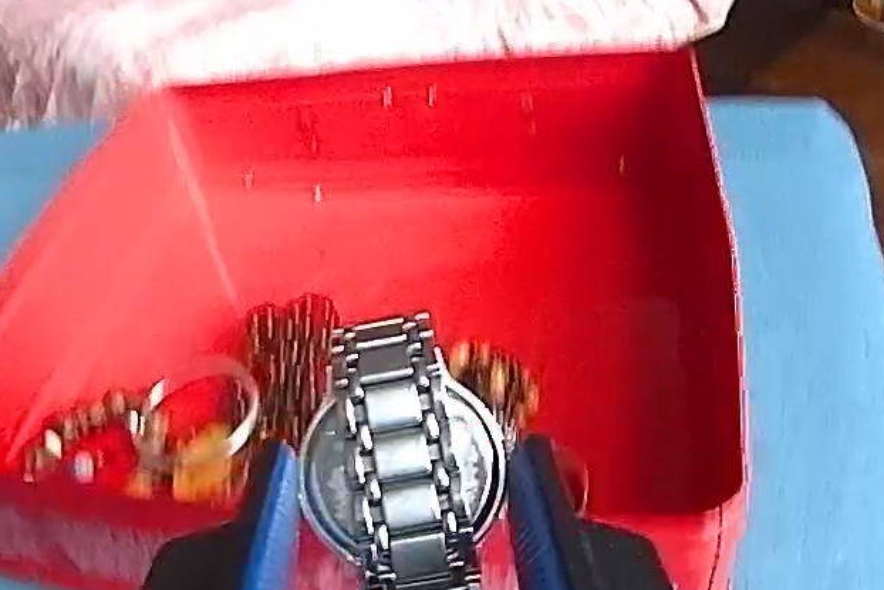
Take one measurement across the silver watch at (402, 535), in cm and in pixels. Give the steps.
Physical size ~ 2.3 cm
Opposite edges: (319, 535), (483, 535)
Size in the image = 483 - 319 = 164 px
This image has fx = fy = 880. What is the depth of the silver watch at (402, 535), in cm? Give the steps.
Distance = focal length * physical size / size in the image = 880 * 2.3 / 164 = 12.3 cm
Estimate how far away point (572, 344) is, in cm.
31.2
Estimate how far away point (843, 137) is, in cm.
39.8
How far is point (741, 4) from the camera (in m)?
1.30
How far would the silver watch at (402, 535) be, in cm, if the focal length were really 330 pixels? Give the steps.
Distance = focal length * physical size / size in the image = 330 * 2.3 / 164 = 4.6 cm
